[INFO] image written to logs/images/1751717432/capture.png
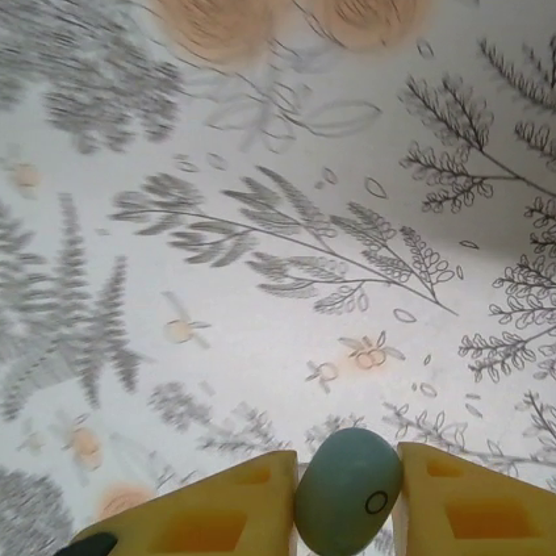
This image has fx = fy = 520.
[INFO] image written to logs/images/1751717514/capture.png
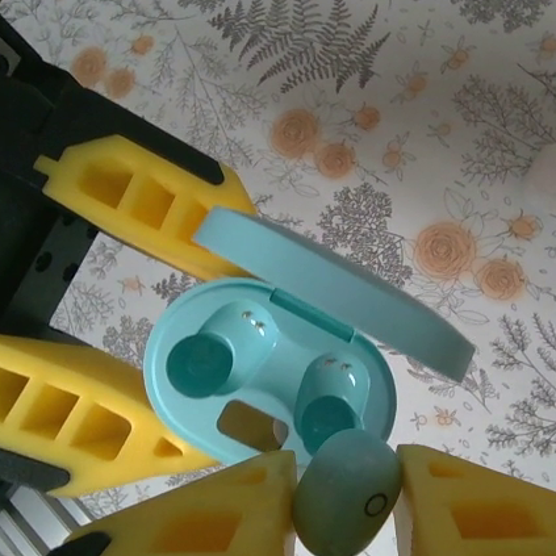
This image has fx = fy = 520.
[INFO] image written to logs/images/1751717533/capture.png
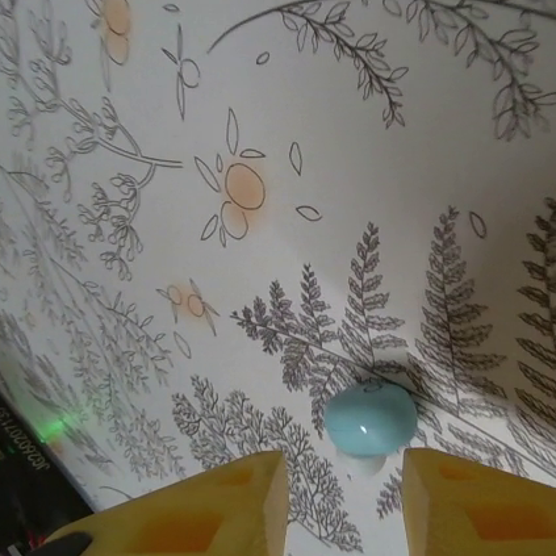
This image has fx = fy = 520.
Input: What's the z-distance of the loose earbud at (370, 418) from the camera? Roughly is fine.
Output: 11 cm
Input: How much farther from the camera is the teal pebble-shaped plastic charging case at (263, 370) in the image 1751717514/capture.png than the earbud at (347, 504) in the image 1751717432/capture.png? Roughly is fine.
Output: 4 cm
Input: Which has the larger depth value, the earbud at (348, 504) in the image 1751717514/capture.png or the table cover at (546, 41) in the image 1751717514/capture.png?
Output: The table cover
